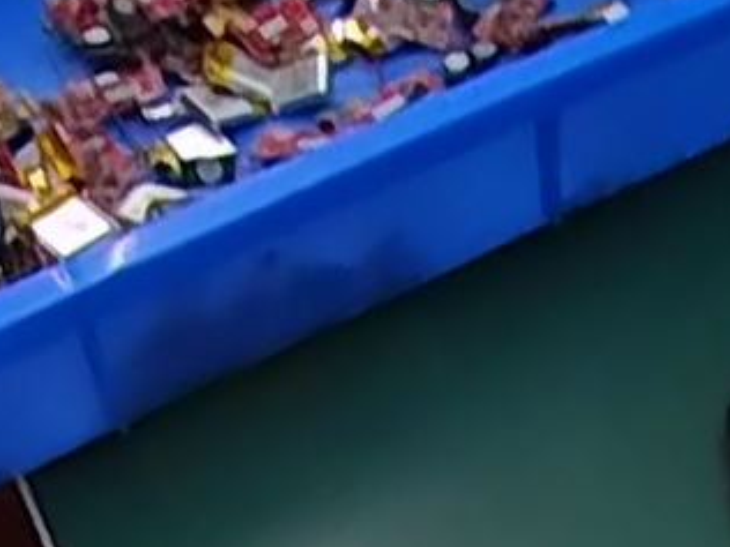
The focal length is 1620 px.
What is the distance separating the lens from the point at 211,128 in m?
0.474

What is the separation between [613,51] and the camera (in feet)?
1.286

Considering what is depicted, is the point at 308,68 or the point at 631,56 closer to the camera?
the point at 631,56

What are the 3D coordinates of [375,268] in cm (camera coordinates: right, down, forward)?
(0.3, -0.1, 41.0)

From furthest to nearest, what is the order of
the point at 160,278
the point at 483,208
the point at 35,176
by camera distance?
the point at 35,176
the point at 483,208
the point at 160,278

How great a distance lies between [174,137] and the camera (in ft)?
1.542

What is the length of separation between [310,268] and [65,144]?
11.5cm

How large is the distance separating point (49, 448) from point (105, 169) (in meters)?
0.086

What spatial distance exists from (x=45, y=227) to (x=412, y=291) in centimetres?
10.0

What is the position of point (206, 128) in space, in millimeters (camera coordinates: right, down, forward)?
(-46, -42, 474)

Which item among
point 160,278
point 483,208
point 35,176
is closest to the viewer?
point 160,278

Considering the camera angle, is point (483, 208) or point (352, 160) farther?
point (483, 208)

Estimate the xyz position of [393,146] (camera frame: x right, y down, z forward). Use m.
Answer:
(0.007, -0.029, 0.374)

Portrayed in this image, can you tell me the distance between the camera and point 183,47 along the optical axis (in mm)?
501

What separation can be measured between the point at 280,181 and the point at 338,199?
0.065 ft

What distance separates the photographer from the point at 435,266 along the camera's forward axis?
1.390 feet

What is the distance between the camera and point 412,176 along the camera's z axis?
385 millimetres

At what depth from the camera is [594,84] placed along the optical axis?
1.301 feet

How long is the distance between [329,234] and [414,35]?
0.129 meters

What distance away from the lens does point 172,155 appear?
18.23 inches

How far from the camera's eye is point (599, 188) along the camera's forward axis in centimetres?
43.4
